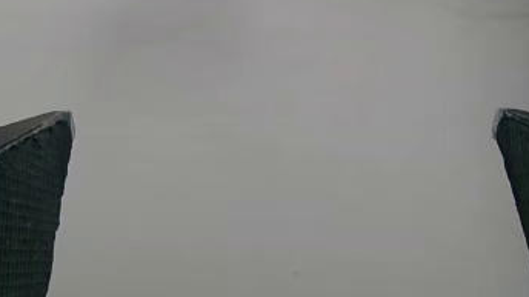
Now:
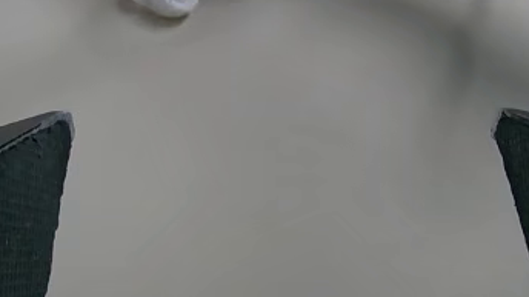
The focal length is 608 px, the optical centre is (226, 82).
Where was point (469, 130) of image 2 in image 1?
out of view
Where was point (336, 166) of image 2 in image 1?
[155, 70]
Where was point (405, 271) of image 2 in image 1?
[249, 147]
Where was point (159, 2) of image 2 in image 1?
out of view
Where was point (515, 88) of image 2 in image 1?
out of view
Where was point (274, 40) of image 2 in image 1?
out of view
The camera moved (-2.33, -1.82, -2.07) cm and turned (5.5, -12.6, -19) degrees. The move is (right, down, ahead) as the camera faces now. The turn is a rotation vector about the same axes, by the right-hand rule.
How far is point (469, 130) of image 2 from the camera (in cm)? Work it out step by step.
Same point in image 1: out of view, so can't triangulate
Estimated depth ≈ 27.2 cm
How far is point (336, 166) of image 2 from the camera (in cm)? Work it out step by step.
Same point in image 1: (155, 70)
Lens distortion: small
Without the rotation = (155, 70) rotated by (-5.5, 12.6, 19) degrees = (285, 127)
Shift in x = 285 - 336 = -51 px
Pixels from centre = 285 - 226 = 59 px
Depth = (focal length * move right - pixels from centre * move ahead) / shift = (608 * (-2.33) - 59 * (-2.07)) / (-51) = (-1416.64 - (-122.13)) / (-51) = -1294.51 / (-51) = 25.4 cm
